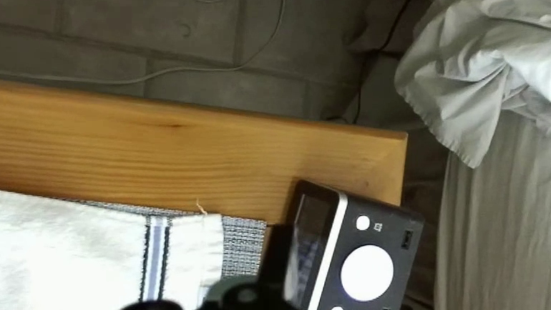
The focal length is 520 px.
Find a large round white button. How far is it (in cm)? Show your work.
Pixel: (367, 273)
Endpoints: (347, 293), (387, 253)
Apparent size = sqrt((387 - 347)**2 + (293 - 253)**2) = 57 px
Real size ~ 3.9 cm
Distance from the camera = focal length * real size / apparent size = 520 * 3.9 / 57 = 35.6 cm
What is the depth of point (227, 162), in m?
0.390
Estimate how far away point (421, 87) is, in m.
0.683
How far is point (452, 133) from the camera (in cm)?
67.6
